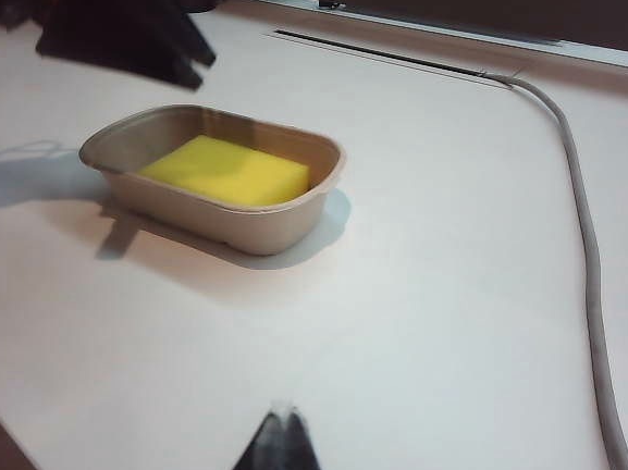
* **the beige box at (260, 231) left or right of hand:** Left
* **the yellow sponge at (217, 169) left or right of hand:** Left
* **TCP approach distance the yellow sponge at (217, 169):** 26.7 centimetres
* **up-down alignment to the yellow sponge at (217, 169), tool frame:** Down: 6.9 centimetres
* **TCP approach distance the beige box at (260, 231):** 19.5 centimetres
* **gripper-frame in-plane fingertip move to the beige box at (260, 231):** Left: 3.5 centimetres, down: 7.7 centimetres
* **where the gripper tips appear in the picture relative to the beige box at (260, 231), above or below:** Below
